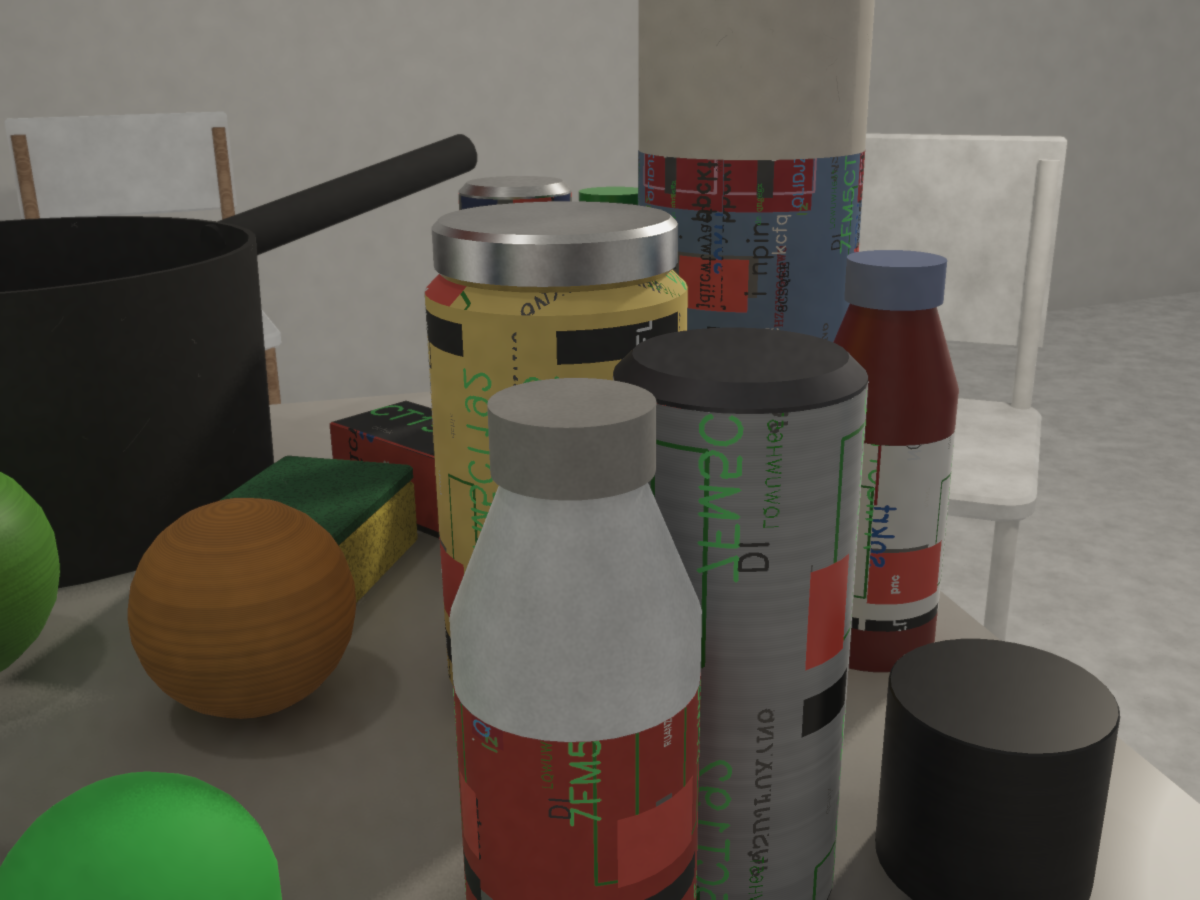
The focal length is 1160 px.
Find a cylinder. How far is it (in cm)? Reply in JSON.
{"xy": [993, 773], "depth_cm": 25.5}
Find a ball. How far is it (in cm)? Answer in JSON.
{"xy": [241, 608], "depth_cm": 32.3}
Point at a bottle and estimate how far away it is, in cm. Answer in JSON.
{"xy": [900, 450], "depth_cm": 35.3}
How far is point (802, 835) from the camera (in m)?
0.256
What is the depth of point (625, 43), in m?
3.367
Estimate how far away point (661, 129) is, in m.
0.428
